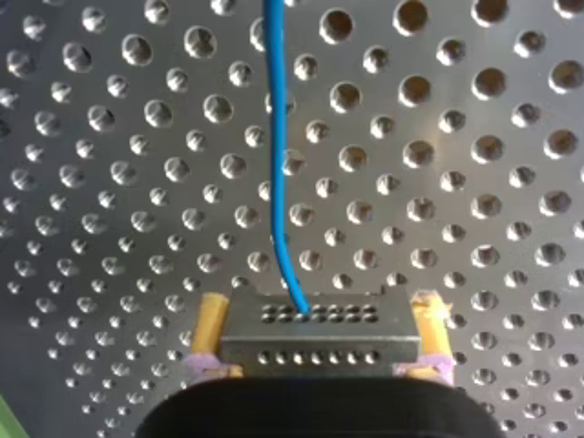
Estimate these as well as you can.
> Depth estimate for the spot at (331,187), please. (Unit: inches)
7.2 inches
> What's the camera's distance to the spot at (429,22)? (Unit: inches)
5.7 inches
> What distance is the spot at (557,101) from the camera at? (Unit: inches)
5.9 inches
